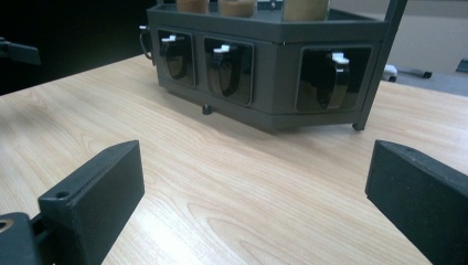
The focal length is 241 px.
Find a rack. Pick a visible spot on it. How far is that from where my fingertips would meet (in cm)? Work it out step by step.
Where the fingertips would meet: pixel (252, 146), depth ≈ 11.2 cm
Rack: pixel (265, 72), depth ≈ 30.0 cm
Forward = object depth − fingertip depth = 30.0 − 11.2 = 18.8 cm
Right of the fingertips ≈ 3.1 cm
Down from the fingertips ≈ -8.2 cm
Total distance = √(forward² + right² + down²) = √(18.8² + 3.1² + (-8.2)²) = 20.7 cm
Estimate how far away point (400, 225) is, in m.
0.082
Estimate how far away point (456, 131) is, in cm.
35.7
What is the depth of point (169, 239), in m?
0.213
